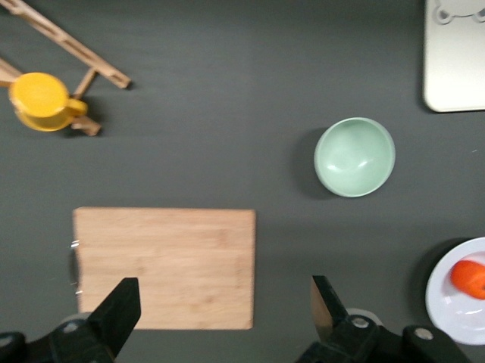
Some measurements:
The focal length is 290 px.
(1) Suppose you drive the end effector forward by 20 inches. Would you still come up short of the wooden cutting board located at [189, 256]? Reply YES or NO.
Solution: NO.
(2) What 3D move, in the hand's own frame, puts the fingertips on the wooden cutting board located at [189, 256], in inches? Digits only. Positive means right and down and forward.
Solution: -3.7, 4.3, 15.2
